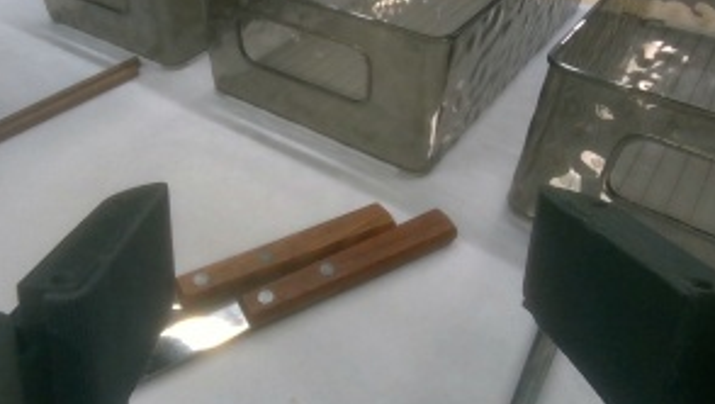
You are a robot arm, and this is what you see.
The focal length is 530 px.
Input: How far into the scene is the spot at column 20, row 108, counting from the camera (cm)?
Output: 30.3 centimetres
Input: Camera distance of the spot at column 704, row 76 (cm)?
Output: 35.3 centimetres
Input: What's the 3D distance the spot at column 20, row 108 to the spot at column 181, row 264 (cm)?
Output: 17.4 centimetres
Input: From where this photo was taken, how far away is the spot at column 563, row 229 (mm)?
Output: 93 millimetres
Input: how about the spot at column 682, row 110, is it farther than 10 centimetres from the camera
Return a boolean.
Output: true
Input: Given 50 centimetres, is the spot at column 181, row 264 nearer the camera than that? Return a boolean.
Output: true
